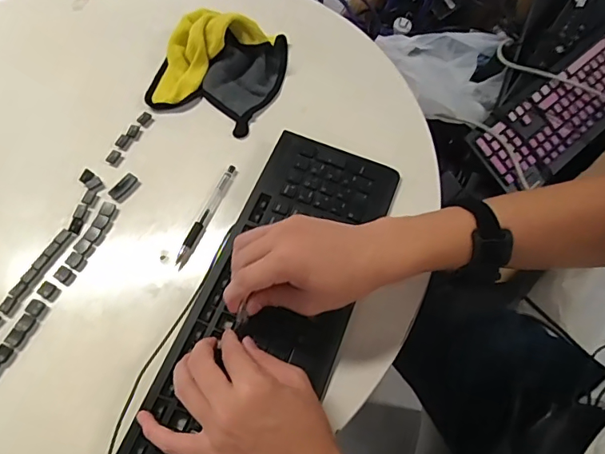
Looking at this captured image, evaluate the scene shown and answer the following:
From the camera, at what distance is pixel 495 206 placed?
435 millimetres

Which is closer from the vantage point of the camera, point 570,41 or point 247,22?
point 247,22

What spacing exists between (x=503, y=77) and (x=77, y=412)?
92.2cm

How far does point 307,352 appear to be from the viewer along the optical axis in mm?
447

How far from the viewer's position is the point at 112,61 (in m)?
0.71

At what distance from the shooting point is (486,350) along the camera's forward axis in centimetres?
64.4

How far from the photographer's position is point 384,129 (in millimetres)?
623

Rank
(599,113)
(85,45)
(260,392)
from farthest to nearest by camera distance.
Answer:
(599,113) > (85,45) > (260,392)

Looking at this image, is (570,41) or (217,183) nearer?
(217,183)

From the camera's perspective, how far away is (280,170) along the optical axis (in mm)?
533

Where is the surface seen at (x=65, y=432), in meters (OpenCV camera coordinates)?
(-0.216, 0.188, 0.439)

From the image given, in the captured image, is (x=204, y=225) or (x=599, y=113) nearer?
(x=204, y=225)

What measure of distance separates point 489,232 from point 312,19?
39.9 centimetres

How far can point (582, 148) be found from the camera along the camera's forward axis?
32.67 inches

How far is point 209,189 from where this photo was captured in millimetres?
552

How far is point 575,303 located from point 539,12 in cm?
58.3

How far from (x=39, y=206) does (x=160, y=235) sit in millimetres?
150

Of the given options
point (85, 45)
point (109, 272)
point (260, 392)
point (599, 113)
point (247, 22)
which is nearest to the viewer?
point (260, 392)

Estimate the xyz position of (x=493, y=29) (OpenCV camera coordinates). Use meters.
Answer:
(0.433, -0.447, 1.088)

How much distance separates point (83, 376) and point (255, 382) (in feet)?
0.66

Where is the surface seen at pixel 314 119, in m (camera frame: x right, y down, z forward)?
(0.016, -0.137, 0.616)

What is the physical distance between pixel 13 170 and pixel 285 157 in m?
0.33

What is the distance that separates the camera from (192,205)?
0.54m
